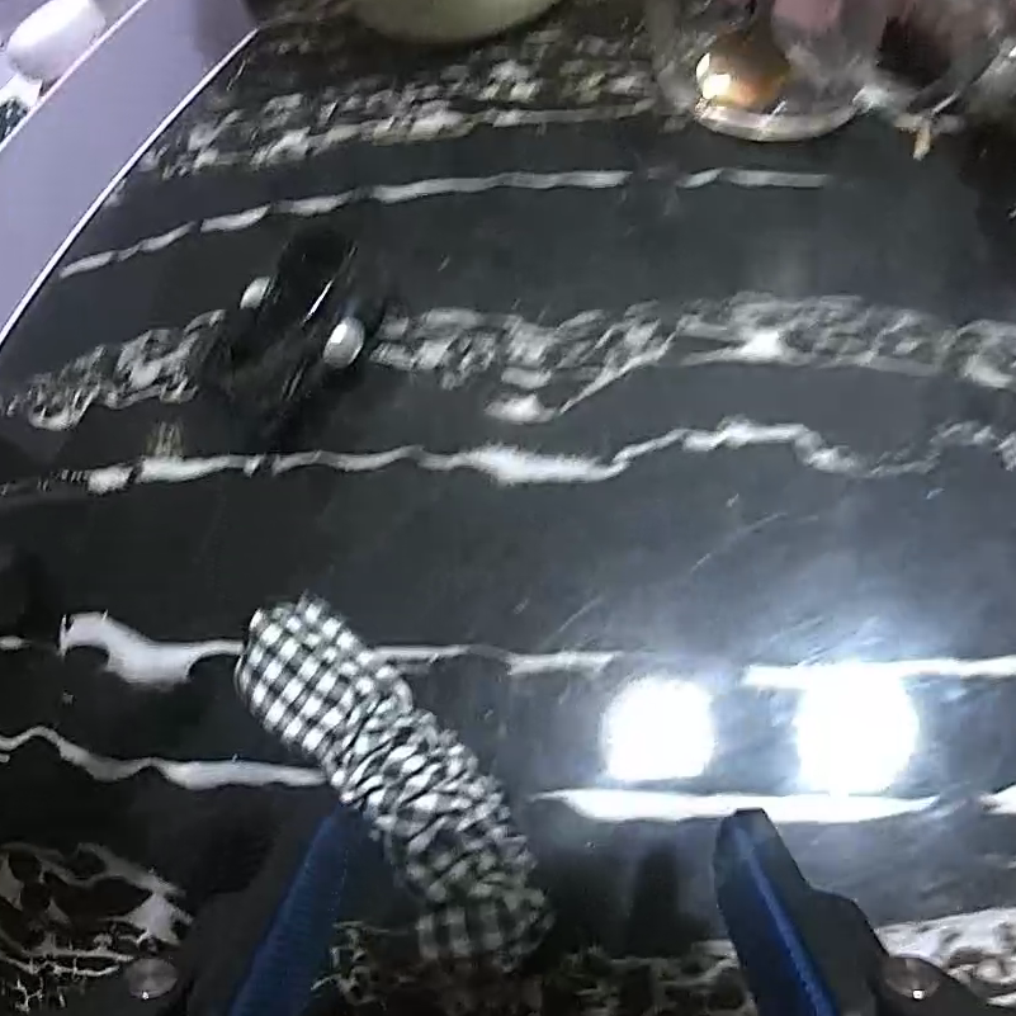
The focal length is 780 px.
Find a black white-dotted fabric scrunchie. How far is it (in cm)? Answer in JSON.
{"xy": [319, 689], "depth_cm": 16.5}
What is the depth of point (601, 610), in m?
0.179
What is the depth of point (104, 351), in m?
0.231
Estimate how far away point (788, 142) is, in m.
0.209
